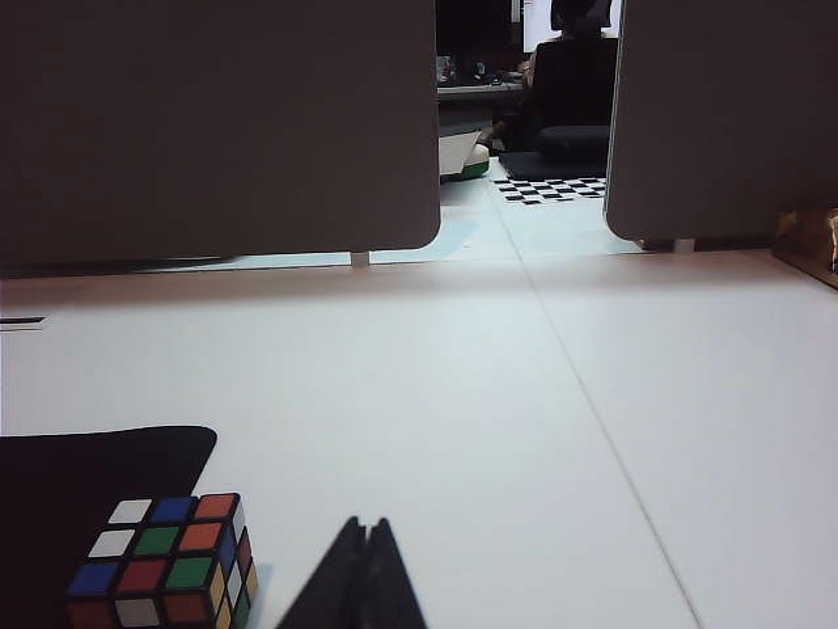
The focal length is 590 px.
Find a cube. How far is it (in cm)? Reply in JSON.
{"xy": [170, 560], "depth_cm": 24.5}
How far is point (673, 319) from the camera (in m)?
0.569
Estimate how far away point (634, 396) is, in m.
0.448
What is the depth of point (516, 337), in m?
0.546
